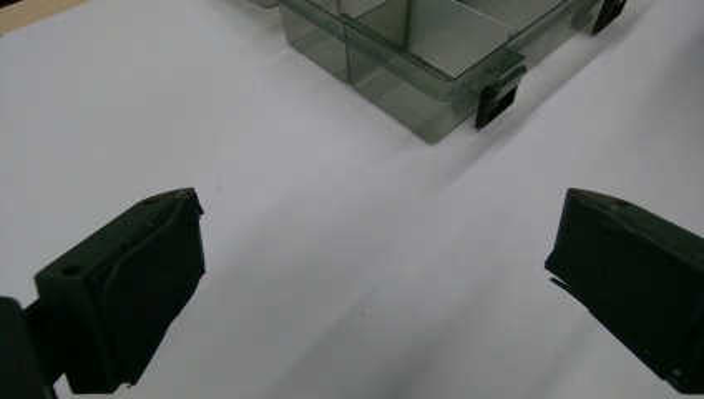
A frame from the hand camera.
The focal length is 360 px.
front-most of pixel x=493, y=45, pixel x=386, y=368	pixel x=386, y=368
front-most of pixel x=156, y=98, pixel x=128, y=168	pixel x=128, y=168
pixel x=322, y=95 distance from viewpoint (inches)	8
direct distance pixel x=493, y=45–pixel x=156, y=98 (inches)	7
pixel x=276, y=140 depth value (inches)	8
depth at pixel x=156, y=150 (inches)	8
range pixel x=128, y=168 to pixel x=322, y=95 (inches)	4
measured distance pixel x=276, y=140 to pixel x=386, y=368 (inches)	5
